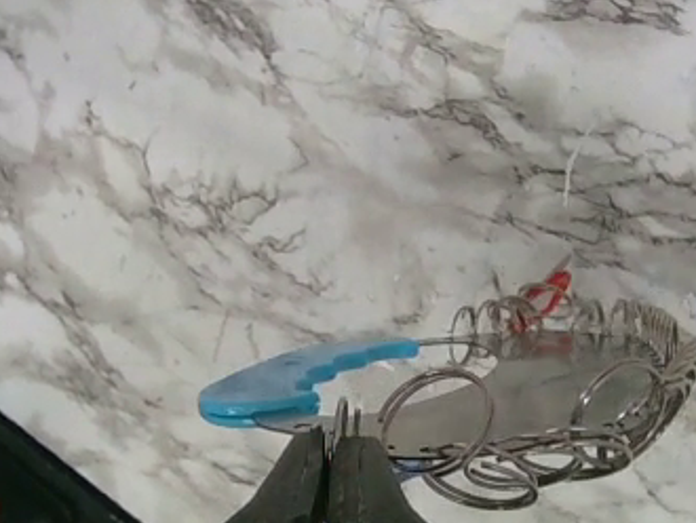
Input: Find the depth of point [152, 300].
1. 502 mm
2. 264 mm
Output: 1
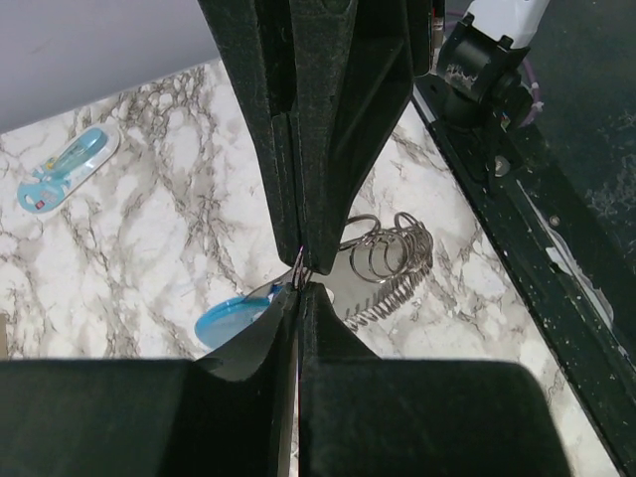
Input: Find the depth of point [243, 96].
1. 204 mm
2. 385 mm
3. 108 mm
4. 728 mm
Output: 3
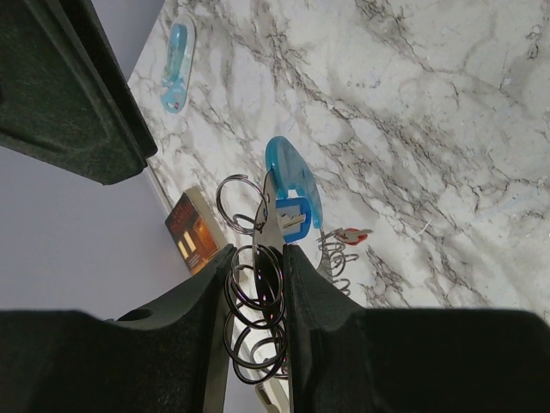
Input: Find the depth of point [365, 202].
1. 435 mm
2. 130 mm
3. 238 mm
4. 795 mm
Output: 1
